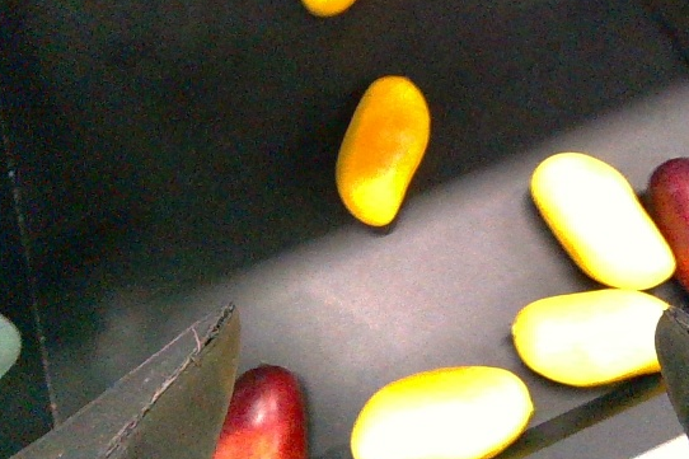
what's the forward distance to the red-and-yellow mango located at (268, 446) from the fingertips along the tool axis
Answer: 10.2 centimeters more.
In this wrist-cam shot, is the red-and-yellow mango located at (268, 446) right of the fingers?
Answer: no
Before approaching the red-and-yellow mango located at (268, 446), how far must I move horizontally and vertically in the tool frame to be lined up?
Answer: Move 8.5 centimeters left and 18.8 centimeters down.
